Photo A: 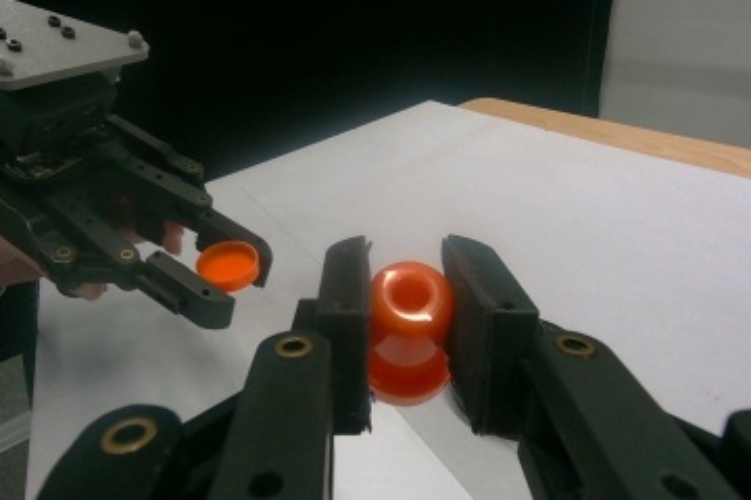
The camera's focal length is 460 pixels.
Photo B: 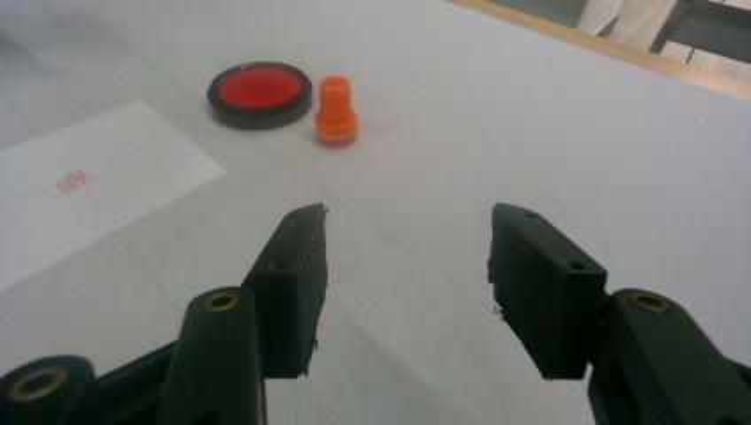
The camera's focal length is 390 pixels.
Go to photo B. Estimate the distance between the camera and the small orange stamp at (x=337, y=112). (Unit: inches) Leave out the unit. 8.9
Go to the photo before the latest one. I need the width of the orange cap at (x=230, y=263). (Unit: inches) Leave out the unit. 1.1
